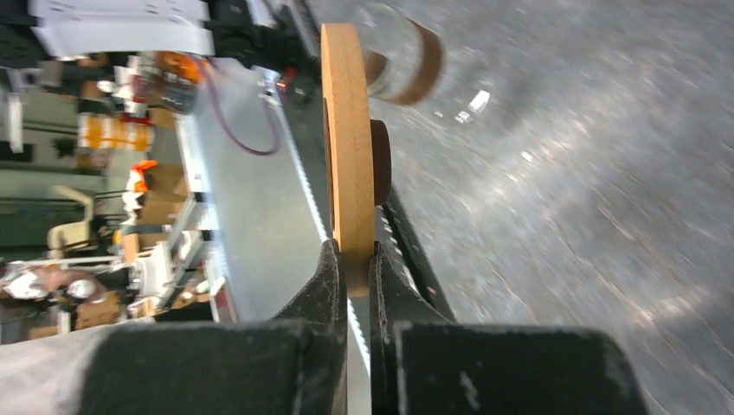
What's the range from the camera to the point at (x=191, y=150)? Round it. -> Approximately 100 centimetres
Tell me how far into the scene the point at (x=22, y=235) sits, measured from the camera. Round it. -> Approximately 460 centimetres
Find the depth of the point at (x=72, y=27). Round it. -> Approximately 46 centimetres
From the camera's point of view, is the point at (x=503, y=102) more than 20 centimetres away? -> Yes
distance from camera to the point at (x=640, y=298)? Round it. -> Approximately 27 centimetres
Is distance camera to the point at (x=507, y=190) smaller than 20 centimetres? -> No
